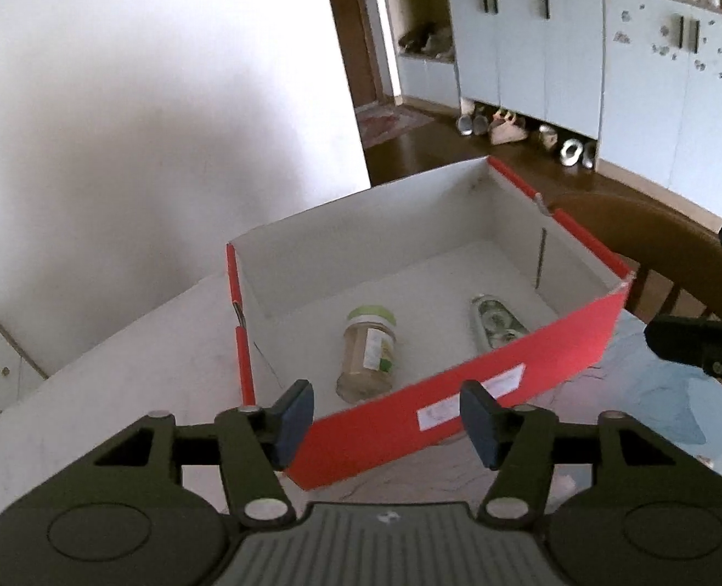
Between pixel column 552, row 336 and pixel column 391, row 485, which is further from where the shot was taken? Pixel column 391, row 485.
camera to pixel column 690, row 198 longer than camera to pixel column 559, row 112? No.
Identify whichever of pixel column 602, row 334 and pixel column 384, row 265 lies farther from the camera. Pixel column 384, row 265.
